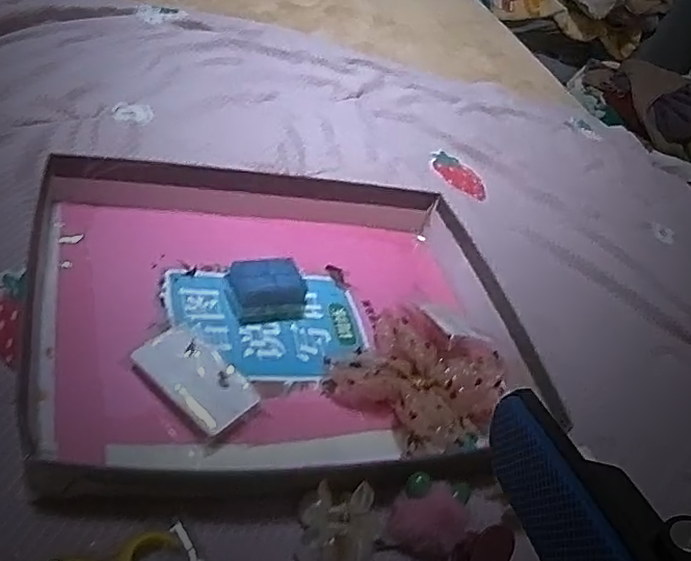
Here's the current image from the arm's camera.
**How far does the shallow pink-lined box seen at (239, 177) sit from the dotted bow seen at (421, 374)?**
19 centimeters

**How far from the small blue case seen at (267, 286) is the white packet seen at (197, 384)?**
8 centimeters

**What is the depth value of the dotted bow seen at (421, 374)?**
38 centimeters

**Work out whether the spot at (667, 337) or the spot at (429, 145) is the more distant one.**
the spot at (429, 145)

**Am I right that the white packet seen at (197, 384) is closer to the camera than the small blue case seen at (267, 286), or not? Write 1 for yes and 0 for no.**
1

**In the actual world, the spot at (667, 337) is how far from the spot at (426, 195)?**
27 centimeters

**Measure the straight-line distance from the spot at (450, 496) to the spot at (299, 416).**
10 centimeters

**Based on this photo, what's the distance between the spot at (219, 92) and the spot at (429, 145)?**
22 centimeters

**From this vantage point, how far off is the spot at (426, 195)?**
51 centimeters

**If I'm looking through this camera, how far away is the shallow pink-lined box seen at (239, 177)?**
44 centimeters

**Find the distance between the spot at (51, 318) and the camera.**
33 centimeters

